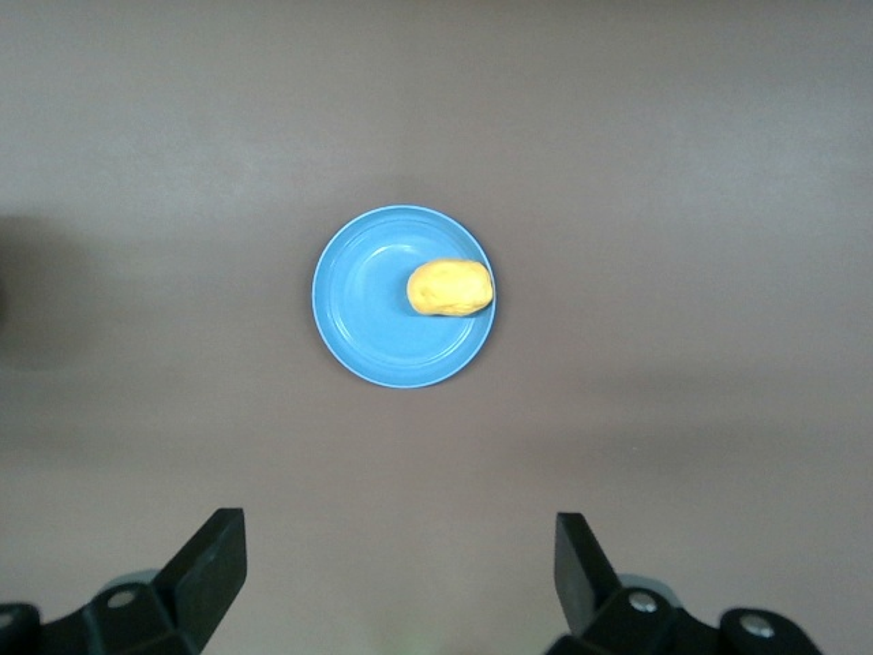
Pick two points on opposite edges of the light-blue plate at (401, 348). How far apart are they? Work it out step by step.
Physical span ≈ 20.0 cm
Edges: (403, 205), (403, 386)
Span in the image = 386 - 205 = 181 px
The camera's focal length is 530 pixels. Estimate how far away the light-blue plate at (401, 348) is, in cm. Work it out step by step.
Distance = focal length * physical span / span in the image = 530 * 20.0 / 181 = 58.6 cm
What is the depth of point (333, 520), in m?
0.640
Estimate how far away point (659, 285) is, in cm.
59.0
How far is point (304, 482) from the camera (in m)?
0.633
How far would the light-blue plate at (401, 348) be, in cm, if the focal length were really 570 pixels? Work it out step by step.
Distance = focal length * physical span / span in the image = 570 * 20.0 / 181 = 63.0 cm
